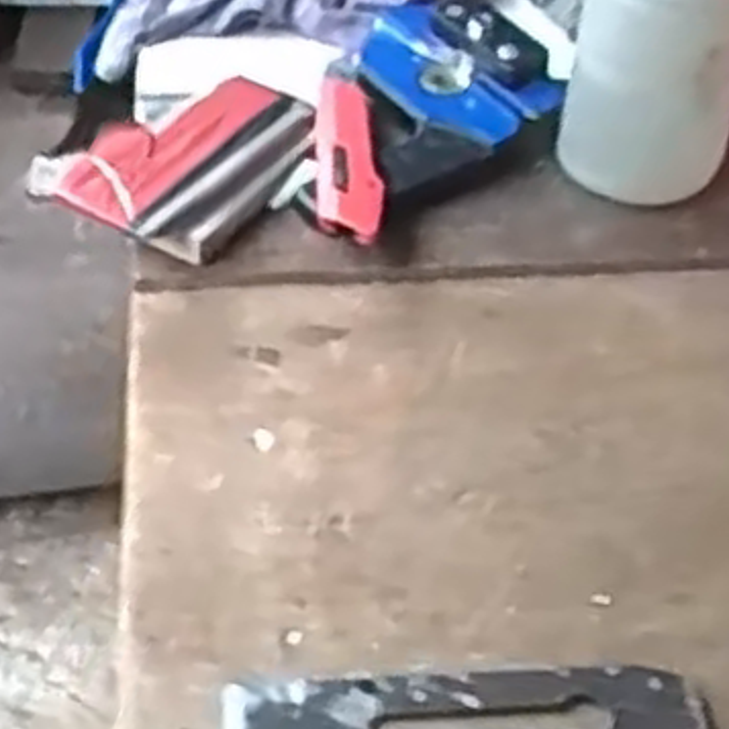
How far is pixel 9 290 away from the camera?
1486 mm

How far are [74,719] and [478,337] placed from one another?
0.894 meters

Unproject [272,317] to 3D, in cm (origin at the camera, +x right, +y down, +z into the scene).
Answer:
(-4.6, -2.3, 71.5)

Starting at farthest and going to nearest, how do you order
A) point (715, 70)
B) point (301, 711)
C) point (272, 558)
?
point (715, 70) → point (272, 558) → point (301, 711)

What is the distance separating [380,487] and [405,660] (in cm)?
9.0

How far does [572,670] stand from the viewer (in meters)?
0.570

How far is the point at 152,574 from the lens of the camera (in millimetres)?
609

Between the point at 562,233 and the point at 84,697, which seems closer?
the point at 562,233

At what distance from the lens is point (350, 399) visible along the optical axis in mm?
674

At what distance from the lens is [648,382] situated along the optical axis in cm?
69.3

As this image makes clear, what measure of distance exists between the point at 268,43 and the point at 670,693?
1.617ft

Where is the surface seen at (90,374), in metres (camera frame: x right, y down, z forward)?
(-0.284, 0.011, 1.489)

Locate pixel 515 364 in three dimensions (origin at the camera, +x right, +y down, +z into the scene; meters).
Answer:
(0.074, 0.000, 0.717)

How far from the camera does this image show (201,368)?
70.4cm

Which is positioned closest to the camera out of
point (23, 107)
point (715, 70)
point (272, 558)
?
point (272, 558)

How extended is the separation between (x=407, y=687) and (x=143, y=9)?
1.669ft

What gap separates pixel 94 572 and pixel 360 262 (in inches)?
38.36

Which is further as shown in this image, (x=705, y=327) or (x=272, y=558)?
(x=705, y=327)

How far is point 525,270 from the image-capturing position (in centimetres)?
74.2

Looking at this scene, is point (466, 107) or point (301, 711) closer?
point (301, 711)

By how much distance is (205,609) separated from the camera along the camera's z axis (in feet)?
1.928

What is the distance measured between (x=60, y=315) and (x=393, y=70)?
2.404 ft

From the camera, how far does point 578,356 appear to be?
0.702m
